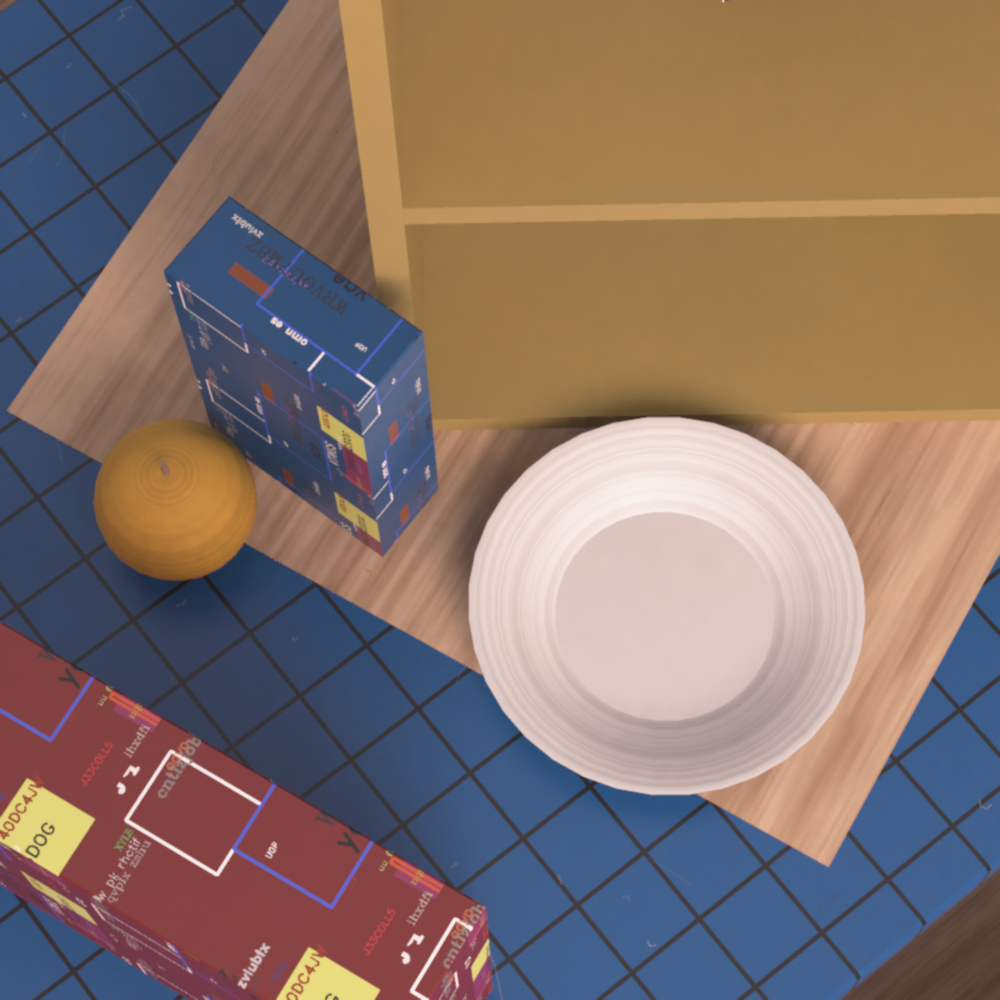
In camera coordinates, the plate at (x=666, y=606) has a depth of 106.3 cm.
By my estimate, the spot at (x=515, y=666) is 104.3 cm from the camera.
The estimated distance from the box at (x=307, y=374) to the spot at (x=785, y=229) is 26.5 cm.
Comparing the spot at (x=547, y=330) with the box at (x=307, y=374), the object at greater depth is the spot at (x=547, y=330).
The spot at (x=217, y=510) is at a depth of 103.0 cm.
In camera coordinates, the spot at (x=738, y=853) has a depth of 103.4 cm.
Looking through the camera, the spot at (x=785, y=229) is about 110.9 cm away.
In this image, the depth of the spot at (x=202, y=200) is roughly 113.1 cm.
